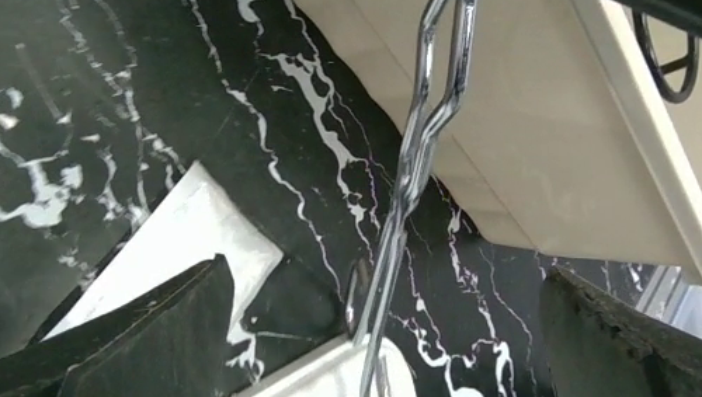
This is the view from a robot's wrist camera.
Q: What's the depth of point (339, 2) in this frame?
A: 10.3 in
Q: How far away from the viewer does point (122, 178) sit?
A: 8.9 in
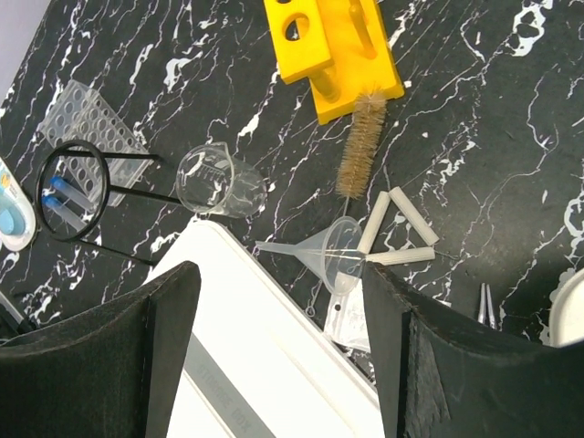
Q: What's the depth of point (142, 177) in this frame?
A: 17.7 in
Q: How far away from the viewer does point (435, 361) sit?
A: 2.8 in
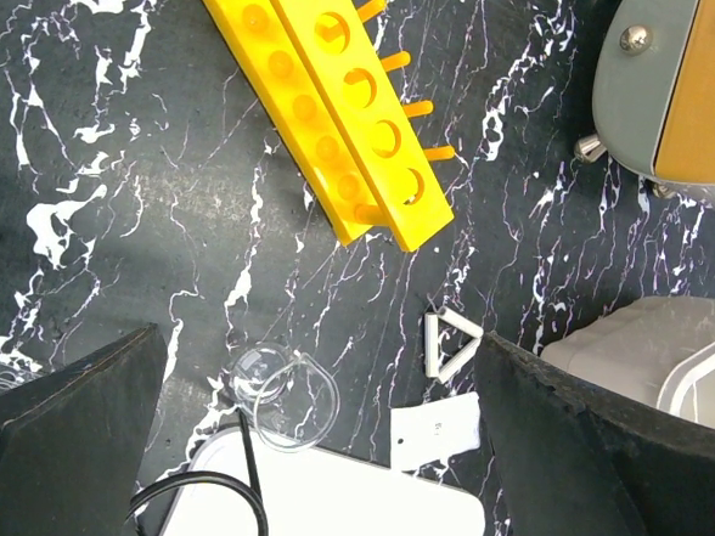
Q: What's the depth of point (209, 184) in this frame?
A: 13.6 in
Q: How far away from the viewer does point (613, 271) sit?
A: 21.9 in
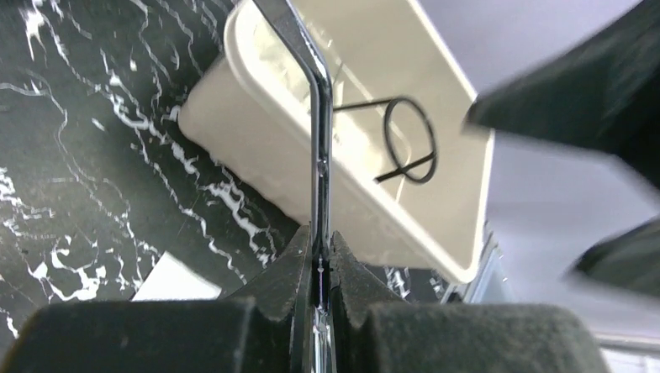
Q: What's the depth of point (11, 250) in this frame?
A: 8.6 in
Q: How far away from the viewer does point (297, 84) sit?
A: 16.1 in
